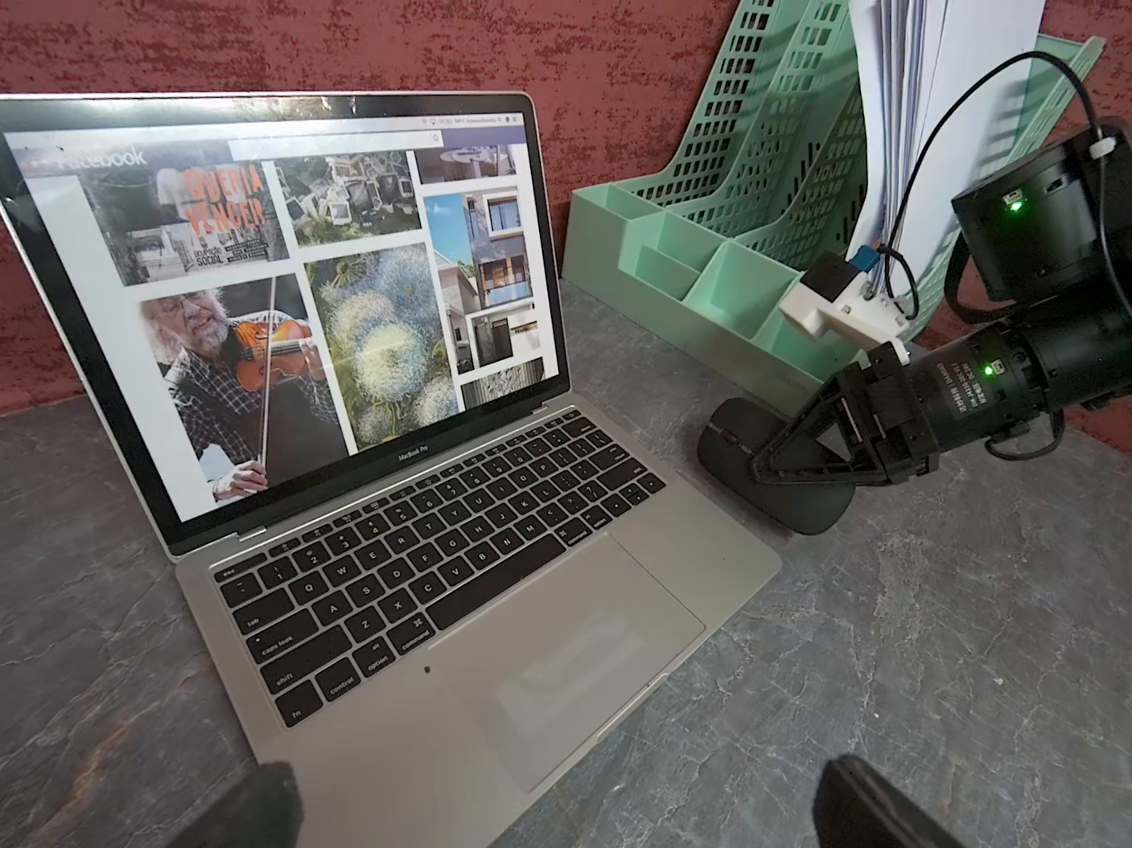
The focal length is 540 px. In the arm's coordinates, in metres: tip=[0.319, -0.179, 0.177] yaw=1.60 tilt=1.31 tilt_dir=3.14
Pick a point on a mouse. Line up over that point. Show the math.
Mouse: pixel (726, 439)
Spot straight below the gripper: below the picture
Error right in the picture ~ 0.143 m
Error up in the picture ~ 0.281 m
Picture right, in the arm's axes = (cos(yaw), sin(yaw)) = (cos(1.60), sin(1.60)) = (-0.029, 1.000)
Picture up, in the arm's axes = (-sin(yaw), cos(yaw)) = (-1.000, -0.029)
Move = error right * picture right + error up * picture up = 0.143 * (-0.029, 1.000) + 0.281 * (-1.000, -0.029) = (-0.285, 0.135) m
Goal = tip + move = (0.319, -0.179) + (-0.285, 0.135) = (0.034, -0.044) m
Length of the move = sqrt((-0.285)**2 + 0.135**2) = 0.315 m
Lined up to begin with (within 0.02 m)? 0.315 >= 0.02, so no
